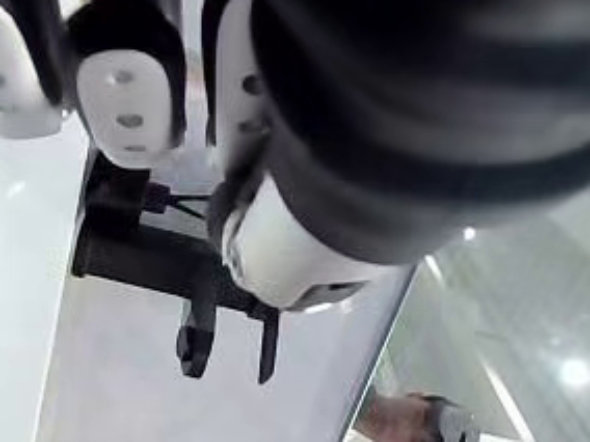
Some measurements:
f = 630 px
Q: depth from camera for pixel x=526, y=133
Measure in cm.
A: 7.0cm
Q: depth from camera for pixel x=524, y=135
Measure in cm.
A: 7.1cm
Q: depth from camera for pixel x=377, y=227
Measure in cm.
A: 8.7cm
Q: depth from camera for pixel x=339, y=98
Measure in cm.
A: 7.1cm
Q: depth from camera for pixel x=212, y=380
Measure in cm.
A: 65.1cm
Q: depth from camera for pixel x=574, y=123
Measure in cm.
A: 7.0cm
